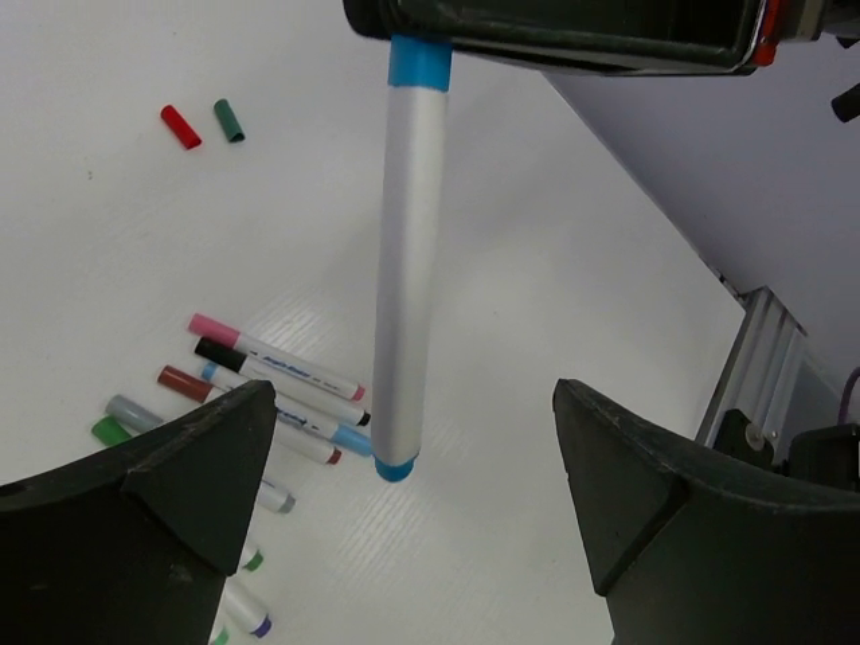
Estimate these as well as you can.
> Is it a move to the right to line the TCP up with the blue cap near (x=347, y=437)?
no
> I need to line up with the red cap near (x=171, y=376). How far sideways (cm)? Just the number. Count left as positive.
15.2
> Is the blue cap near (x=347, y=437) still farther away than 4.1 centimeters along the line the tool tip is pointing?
yes
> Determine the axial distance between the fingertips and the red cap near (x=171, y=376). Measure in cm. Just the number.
9.5
